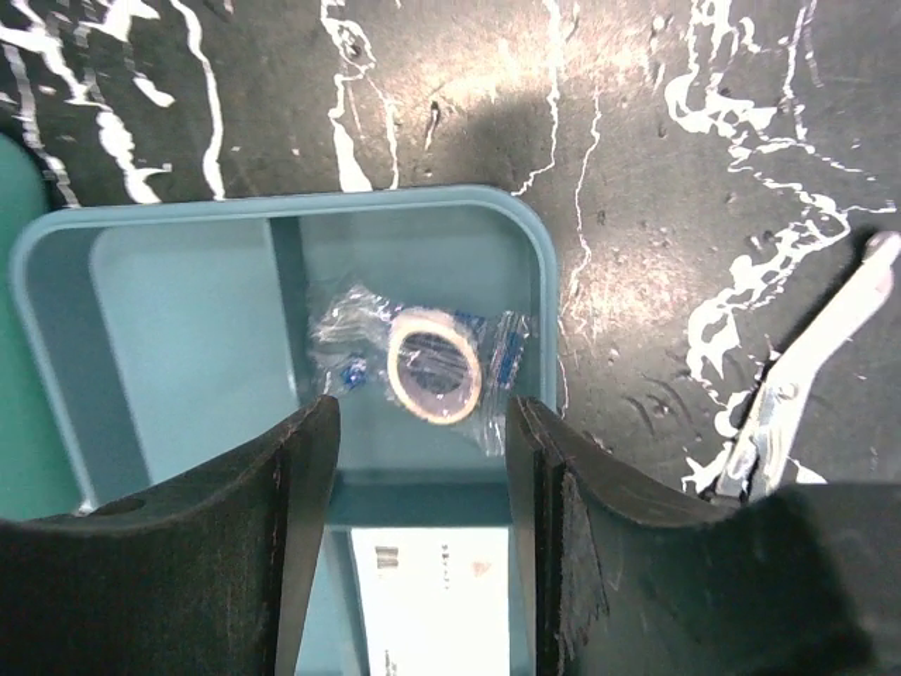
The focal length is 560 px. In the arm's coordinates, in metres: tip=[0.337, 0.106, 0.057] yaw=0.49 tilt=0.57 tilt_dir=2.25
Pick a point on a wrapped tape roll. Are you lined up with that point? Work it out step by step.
Wrapped tape roll: pixel (430, 369)
Going straight down, the gripper lands at: (432, 373)
Error right in the picture ~ 0.000 m
Error up in the picture ~ 0.001 m
Picture right, in the arm's axes = (cos(yaw), sin(yaw)) = (cos(0.49), sin(0.49)) = (0.882, 0.471)
Picture up, in the arm's axes = (-sin(yaw), cos(yaw)) = (-0.471, 0.882)
Move = error right * picture right + error up * picture up = 0.000 * (0.882, 0.471) + 0.001 * (-0.471, 0.882) = (0.000, 0.001) m
New position = tip + move = (0.337, 0.106) + (0.000, 0.001) = (0.337, 0.107) m
Length of the move = sqrt(0.000**2 + 0.001**2) = 0.001 m
Lined up (within 0.02 m)? 0.001 < 0.02, so yes
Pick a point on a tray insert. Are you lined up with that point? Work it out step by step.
Tray insert: pixel (183, 310)
Going straight down, the gripper lands at: (432, 373)
Error right in the picture ~ -0.087 m
Error up in the picture ~ 0.013 m
Picture right, in the arm's axes = (cos(yaw), sin(yaw)) = (cos(0.49), sin(0.49)) = (0.882, 0.471)
Picture up, in the arm's axes = (-sin(yaw), cos(yaw)) = (-0.471, 0.882)
Move = error right * picture right + error up * picture up = -0.087 * (0.882, 0.471) + 0.013 * (-0.471, 0.882) = (-0.083, -0.030) m
New position = tip + move = (0.337, 0.106) + (-0.083, -0.030) = (0.254, 0.076) m
Length of the move = sqrt((-0.083)**2 + (-0.030)**2) = 0.088 m
Lined up (within 0.02 m)? 0.088 >= 0.02, so no
